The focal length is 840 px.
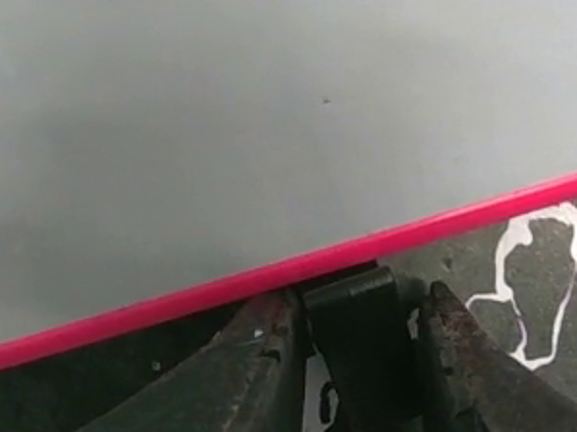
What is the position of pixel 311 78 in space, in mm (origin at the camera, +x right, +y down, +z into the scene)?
(5, -25, 150)

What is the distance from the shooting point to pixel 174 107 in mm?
152

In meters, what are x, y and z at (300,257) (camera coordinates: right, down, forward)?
(0.003, 0.007, 0.152)

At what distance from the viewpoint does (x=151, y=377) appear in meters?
0.15

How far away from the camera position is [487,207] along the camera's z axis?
5.90 inches

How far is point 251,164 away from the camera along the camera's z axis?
151 mm

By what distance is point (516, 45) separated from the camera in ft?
0.48

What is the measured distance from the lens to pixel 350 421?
0.14m

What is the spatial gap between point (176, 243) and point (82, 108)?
2.9 centimetres

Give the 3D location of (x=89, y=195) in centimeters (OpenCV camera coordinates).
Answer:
(-3.5, -0.4, 15.3)

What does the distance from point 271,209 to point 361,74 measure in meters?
0.03

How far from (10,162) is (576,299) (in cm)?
10.5

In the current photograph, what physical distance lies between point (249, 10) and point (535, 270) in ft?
0.23

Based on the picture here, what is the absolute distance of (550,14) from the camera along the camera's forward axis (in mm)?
147

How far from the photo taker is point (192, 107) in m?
0.15

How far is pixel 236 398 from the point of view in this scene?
0.09 meters

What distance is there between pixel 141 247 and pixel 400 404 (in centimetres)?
5.3

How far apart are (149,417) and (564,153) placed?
0.309ft
